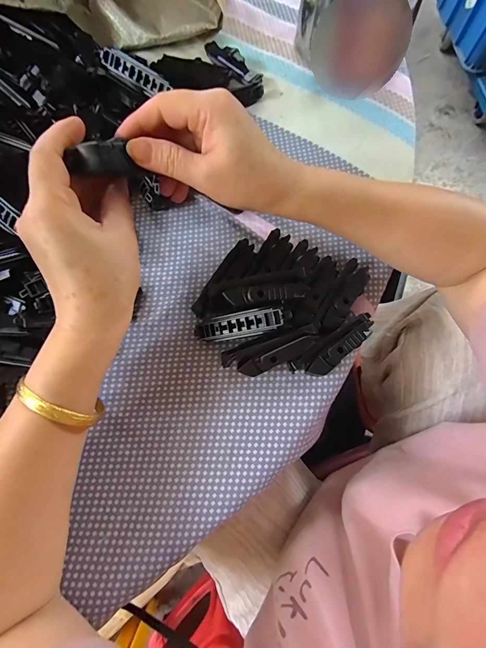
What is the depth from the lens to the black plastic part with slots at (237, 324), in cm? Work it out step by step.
Opposite edges: (194, 332), (292, 316)
Actual size parallel to the image plane: about 7.7 cm
Size in the image = sqrt((292 - 194)^2 + (332 - 316)^2) = 99 px
Focal length: about 320 px
Distance = focal length * actual size / size in the image = 320 * 7.7 / 99 = 24.9 cm
